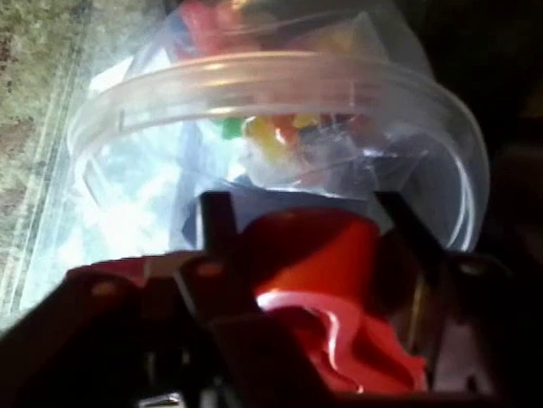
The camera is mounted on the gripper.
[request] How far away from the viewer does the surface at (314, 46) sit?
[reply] 255 millimeters
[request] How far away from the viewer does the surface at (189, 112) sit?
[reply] 213 millimeters
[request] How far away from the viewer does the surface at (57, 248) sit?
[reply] 576 millimeters
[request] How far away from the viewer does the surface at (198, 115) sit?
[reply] 213 millimeters
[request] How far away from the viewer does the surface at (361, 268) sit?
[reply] 174 millimeters
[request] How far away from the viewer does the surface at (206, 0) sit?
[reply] 291 millimeters
